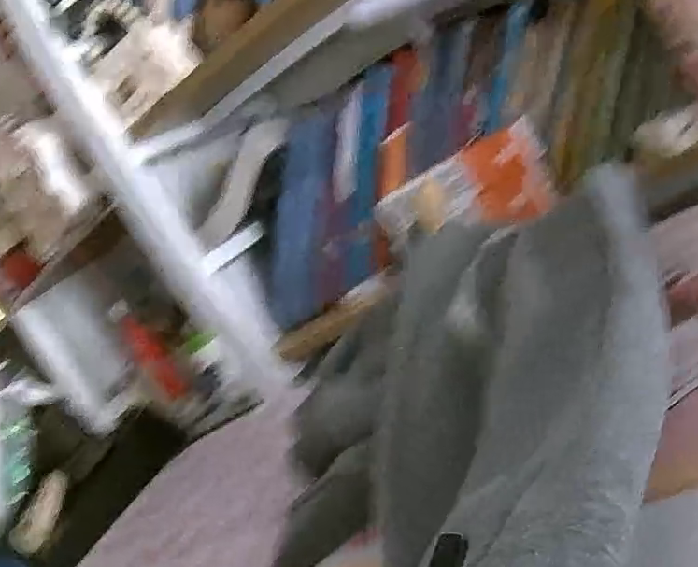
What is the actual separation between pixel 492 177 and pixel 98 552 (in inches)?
21.09

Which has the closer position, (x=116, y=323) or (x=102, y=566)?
(x=102, y=566)

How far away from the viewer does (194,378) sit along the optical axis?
2.820ft

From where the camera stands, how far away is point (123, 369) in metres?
1.10

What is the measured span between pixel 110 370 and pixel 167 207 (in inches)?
18.05

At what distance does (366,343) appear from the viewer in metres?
0.40

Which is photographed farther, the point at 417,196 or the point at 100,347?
the point at 100,347

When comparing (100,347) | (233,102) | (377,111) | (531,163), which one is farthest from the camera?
(100,347)

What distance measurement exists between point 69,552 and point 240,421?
24.6cm

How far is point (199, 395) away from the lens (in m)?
0.94

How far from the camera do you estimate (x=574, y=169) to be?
0.59 m

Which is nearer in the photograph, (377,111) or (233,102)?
(377,111)

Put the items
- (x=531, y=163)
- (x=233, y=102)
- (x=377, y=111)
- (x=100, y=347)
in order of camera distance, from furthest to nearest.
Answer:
(x=100, y=347) > (x=233, y=102) > (x=377, y=111) > (x=531, y=163)

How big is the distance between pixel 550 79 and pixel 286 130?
0.949ft

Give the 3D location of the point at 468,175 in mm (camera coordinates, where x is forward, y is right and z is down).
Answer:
(589, 100, -94)

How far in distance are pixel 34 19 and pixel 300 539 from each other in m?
0.63

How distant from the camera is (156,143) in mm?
745

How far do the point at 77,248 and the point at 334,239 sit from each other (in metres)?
0.45

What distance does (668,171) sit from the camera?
505 millimetres

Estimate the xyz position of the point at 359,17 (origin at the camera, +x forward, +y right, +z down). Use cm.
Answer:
(52.1, 0.1, -20.9)

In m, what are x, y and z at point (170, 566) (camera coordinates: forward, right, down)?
(0.483, -0.141, 0.204)

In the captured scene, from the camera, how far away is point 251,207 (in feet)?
2.42

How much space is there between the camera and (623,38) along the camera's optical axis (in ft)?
1.77
